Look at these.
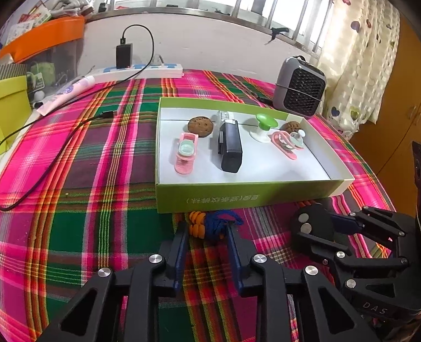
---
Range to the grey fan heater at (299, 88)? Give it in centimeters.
approx. 29.4 centimetres
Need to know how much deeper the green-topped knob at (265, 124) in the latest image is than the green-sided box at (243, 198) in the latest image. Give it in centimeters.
approx. 8.0 centimetres
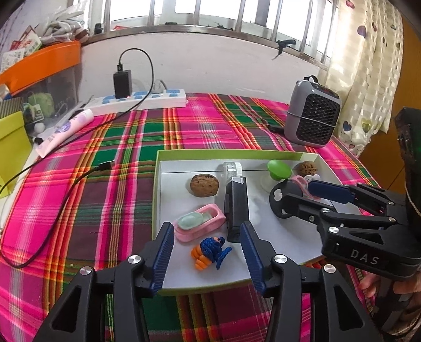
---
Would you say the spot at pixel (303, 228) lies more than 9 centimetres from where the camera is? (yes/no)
yes
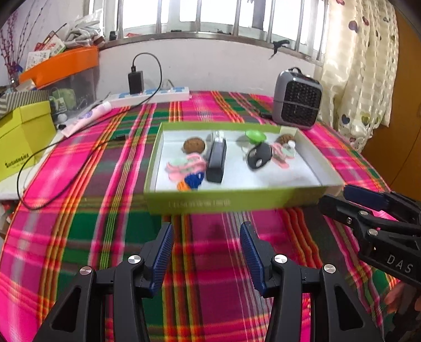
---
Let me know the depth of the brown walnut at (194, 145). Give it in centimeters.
approx. 23.2 centimetres
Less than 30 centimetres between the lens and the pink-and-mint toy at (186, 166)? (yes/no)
yes
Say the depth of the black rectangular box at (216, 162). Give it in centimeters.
approx. 19.5 centimetres
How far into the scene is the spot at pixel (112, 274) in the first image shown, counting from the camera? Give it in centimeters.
approx. 6.0 centimetres
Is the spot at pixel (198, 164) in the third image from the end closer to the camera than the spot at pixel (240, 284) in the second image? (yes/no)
no
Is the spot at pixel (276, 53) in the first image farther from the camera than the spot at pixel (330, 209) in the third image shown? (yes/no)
yes
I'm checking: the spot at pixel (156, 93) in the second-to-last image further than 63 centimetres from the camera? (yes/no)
no
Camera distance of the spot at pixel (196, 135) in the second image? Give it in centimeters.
approx. 28.6 centimetres
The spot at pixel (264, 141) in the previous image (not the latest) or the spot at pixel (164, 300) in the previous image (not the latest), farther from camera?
the spot at pixel (264, 141) in the previous image (not the latest)
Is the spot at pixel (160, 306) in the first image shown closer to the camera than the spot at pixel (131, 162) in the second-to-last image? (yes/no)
yes
